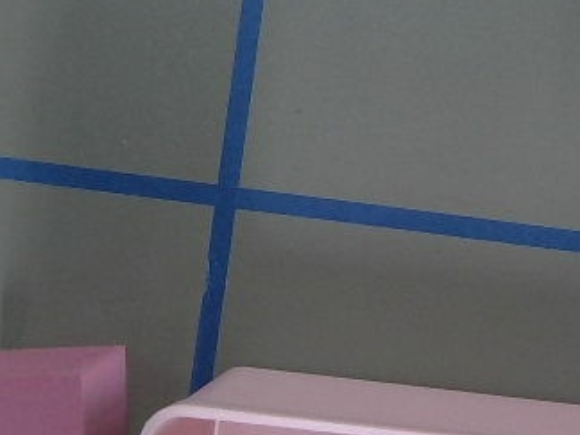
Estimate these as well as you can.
- Find the distance between the point at <126, 339> and the camera. No need to be exact. Write numbers in words.
- forty centimetres
- Give me the range from the camera to the point at <172, 321>. No need to be exact. Write numbers in words.
- forty centimetres
- How far does the point at <292, 101> lie from the point of view of this shot? No need to be exact. Write numbers in words.
- thirty-nine centimetres
- What's the range from the camera to the point at <115, 421>? No need to be exact. Write numbers in words.
- thirty-nine centimetres
- If I'm looking through this camera, how far away is the point at <484, 215>? No need to be exact. Write numbers in words.
- thirty-nine centimetres
- Report the depth value at the point at <487, 104>. No need to be exact. Write numbers in words.
- thirty-eight centimetres
- What is the distance between the camera and the point at <548, 83>? No need to be exact. Write numbers in words.
- thirty-eight centimetres
